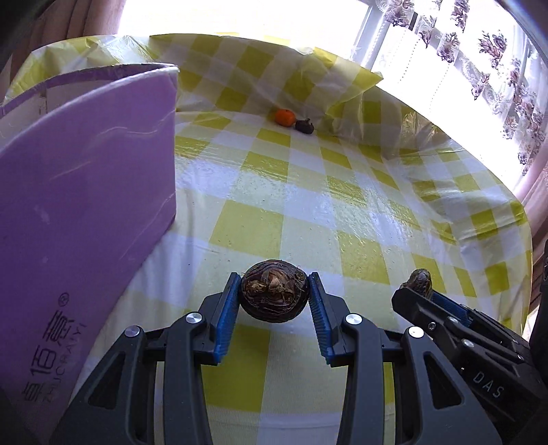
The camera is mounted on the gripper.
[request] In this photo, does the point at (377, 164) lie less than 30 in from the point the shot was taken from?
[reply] Yes
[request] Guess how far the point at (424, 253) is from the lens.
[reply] It's about 9.2 in away.
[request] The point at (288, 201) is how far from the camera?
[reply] I'd estimate 8.7 in.
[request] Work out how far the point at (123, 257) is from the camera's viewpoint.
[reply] 3.8 in or so.
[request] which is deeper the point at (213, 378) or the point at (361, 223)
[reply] The point at (361, 223) is the farther one.
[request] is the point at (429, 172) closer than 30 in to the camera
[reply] Yes
